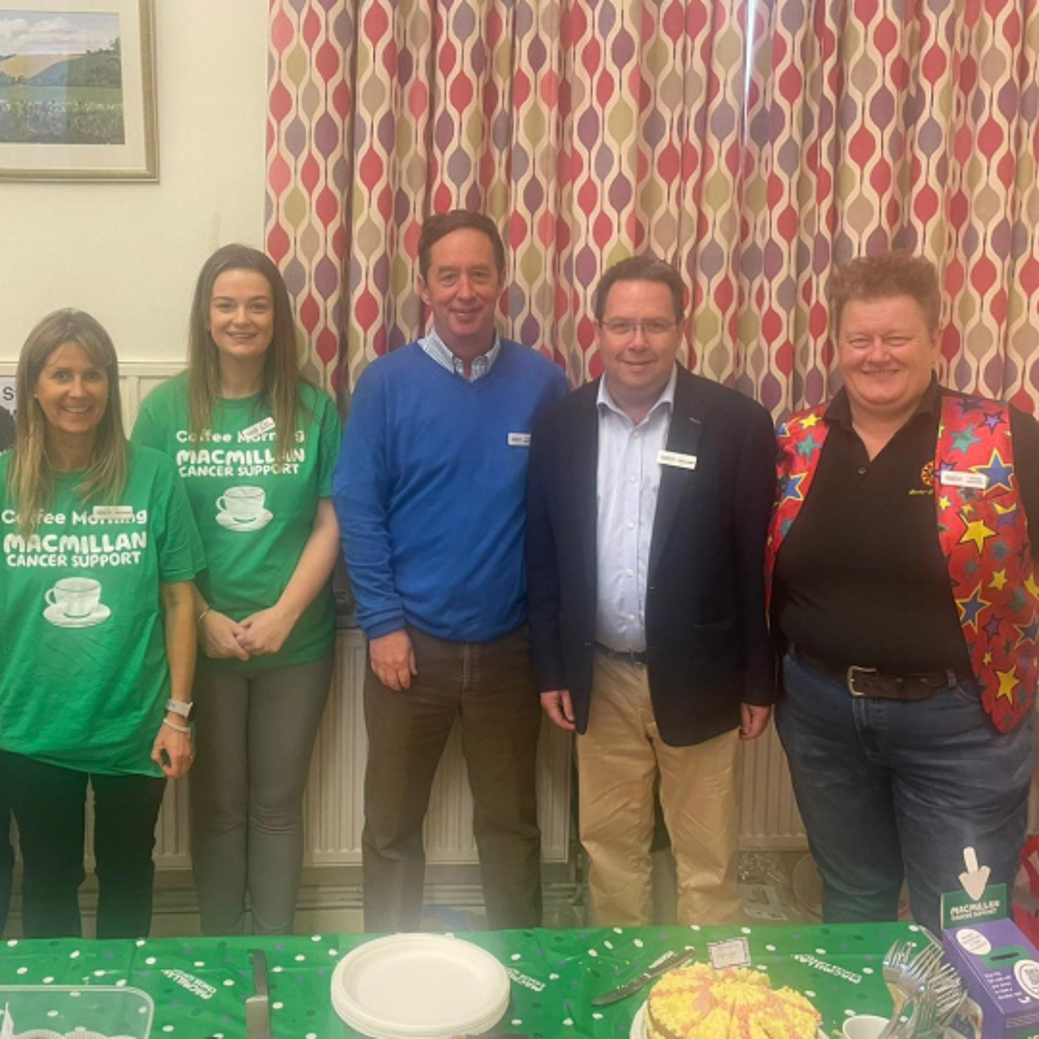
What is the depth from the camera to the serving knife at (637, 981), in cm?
118.5
